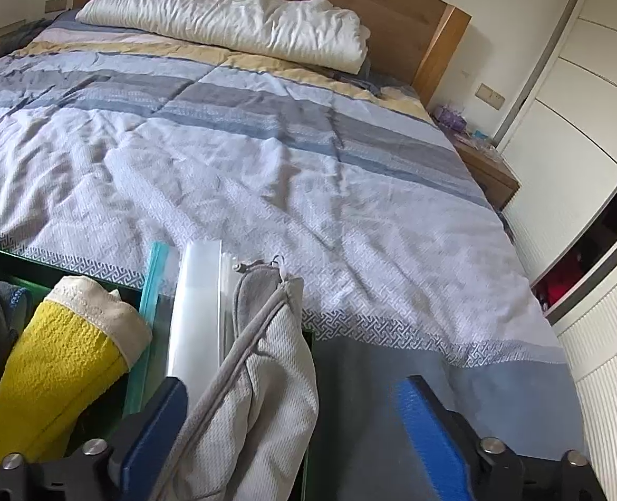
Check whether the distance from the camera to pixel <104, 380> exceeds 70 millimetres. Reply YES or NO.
YES.

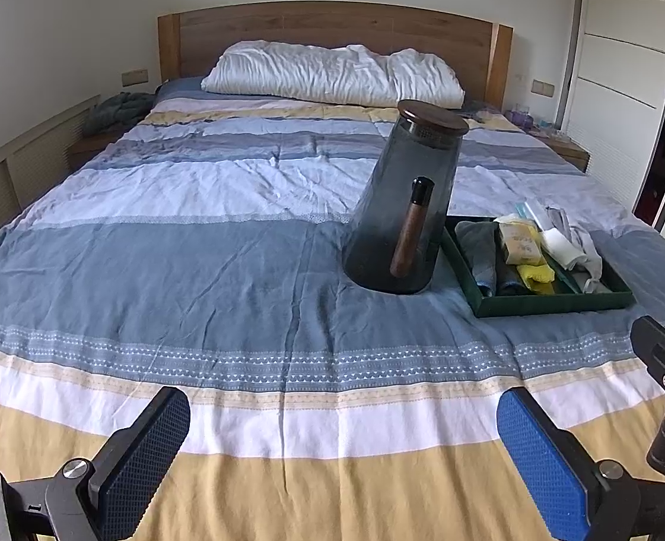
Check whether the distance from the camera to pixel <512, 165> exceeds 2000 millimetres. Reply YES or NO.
NO.

